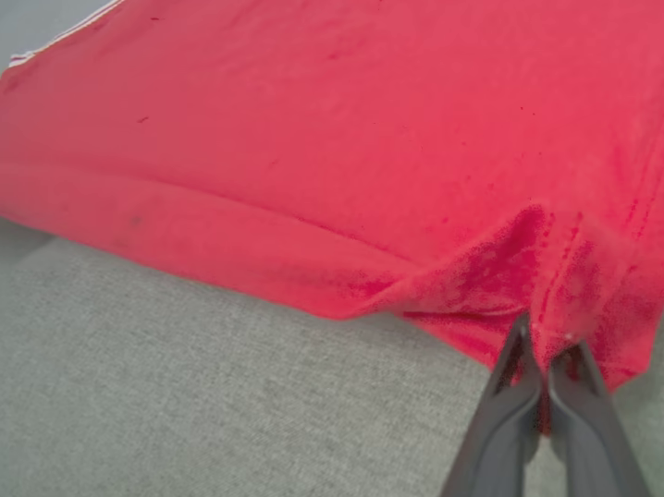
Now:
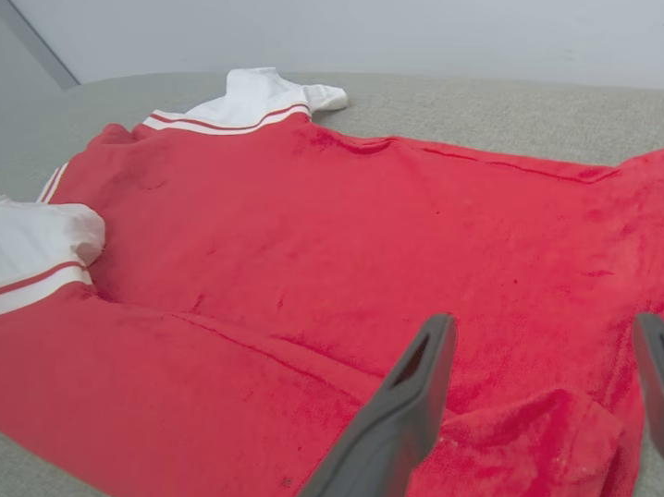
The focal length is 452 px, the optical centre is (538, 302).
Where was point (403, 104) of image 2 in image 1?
out of view
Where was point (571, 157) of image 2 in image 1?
out of view
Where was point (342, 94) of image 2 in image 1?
out of view
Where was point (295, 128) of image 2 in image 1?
out of view
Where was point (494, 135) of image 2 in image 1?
out of view
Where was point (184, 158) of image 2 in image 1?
out of view
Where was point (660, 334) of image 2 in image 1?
moved
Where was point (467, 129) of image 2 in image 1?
out of view
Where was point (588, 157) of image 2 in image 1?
out of view
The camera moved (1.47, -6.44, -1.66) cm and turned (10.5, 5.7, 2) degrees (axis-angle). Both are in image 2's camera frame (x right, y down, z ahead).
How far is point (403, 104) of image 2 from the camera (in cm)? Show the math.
Match in image 1: out of view, so can't triangulate
Estimated depth: about 35.4 cm
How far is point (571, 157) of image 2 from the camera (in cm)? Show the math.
Match in image 1: out of view, so can't triangulate
Estimated depth: about 27.9 cm
